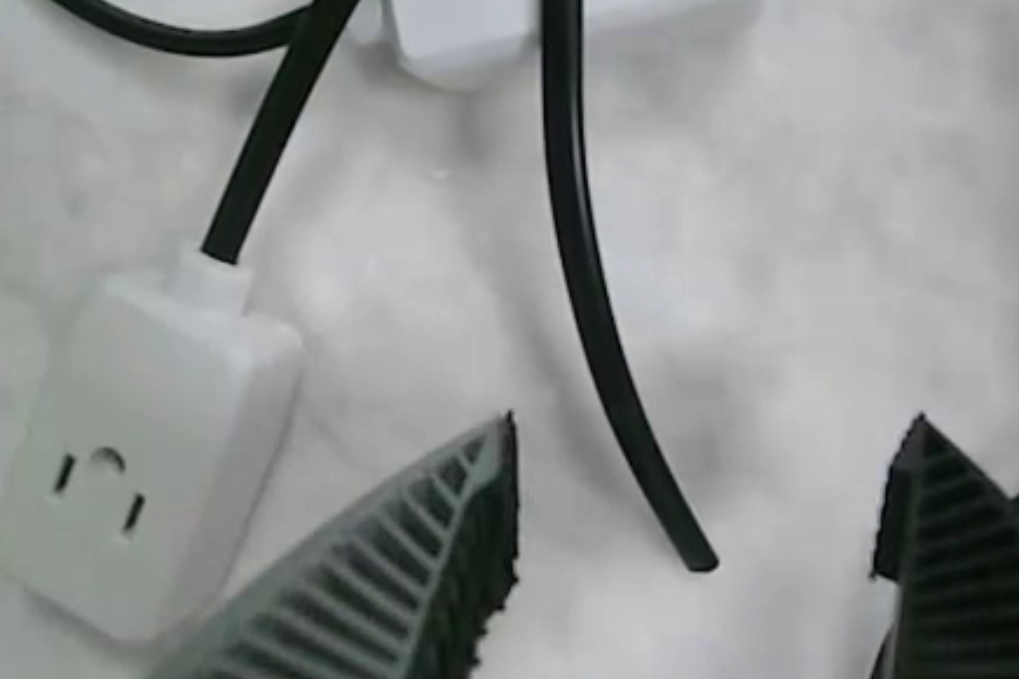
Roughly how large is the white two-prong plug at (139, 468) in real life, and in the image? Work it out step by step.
Physical span ~ 4.9 cm
Opposite edges: (81, 616), (221, 266)
Apparent span = sqrt((221 - 81)**2 + (616 - 266)**2) = 377 px
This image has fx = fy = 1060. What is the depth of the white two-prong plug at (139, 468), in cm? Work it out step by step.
Distance = focal length * physical span / apparent span = 1060 * 4.9 / 377 = 13.8 cm
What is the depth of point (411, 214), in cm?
14.2
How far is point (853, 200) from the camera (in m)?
0.13
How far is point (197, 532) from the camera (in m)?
0.13
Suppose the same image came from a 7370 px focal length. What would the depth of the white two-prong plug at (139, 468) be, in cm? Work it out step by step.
Distance = focal length * physical span / apparent span = 7370 * 4.9 / 377 = 95.8 cm
